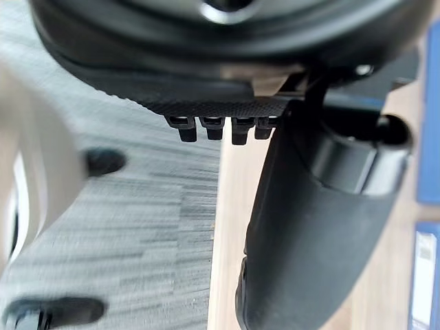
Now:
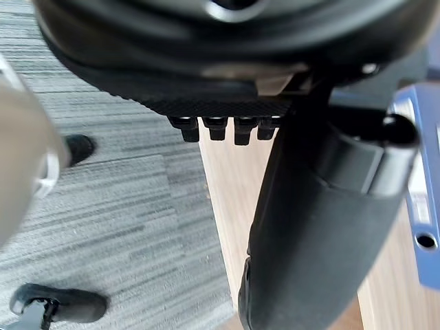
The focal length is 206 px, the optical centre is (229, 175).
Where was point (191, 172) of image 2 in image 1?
[203, 209]
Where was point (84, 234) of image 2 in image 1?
[85, 249]
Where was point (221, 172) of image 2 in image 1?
[233, 218]
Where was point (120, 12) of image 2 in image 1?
on the gripper
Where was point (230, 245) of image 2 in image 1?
[221, 293]
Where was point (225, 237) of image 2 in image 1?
[218, 284]
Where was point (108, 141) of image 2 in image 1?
[139, 162]
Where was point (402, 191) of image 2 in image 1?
on the gripper
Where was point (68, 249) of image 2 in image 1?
[64, 262]
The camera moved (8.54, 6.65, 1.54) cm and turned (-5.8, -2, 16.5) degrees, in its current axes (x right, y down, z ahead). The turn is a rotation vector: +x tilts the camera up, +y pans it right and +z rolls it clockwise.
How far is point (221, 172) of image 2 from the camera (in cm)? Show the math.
Same point in image 1: (233, 218)
Lens distortion: small
Without the rotation = (233, 218) rotated by (5.8, 2, -16.5) degrees = (249, 193)
Disparity in x = 249 − 221 = 28 px
Pixels from centre = 249 − 229 = 20 px
Depth = (focal length × move right − pixels from centre × move ahead) / disparity = (206 × 8.54 − 20 × 1.54) / 28 = (1759.24 − 30.8) / 28 = 1728.44 / 28 = 61.7 cm
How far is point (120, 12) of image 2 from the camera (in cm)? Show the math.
Same point in image 1: it moves with the camera, so can't triangulate
Depth ≈ 3.8 cm
